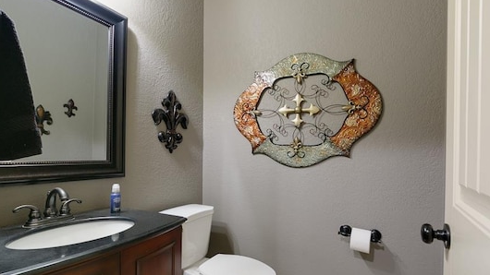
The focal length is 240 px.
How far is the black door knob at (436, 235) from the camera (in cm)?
68.4
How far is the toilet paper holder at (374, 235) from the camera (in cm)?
145.1
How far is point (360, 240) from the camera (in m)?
1.408
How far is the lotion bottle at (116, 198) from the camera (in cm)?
122.0
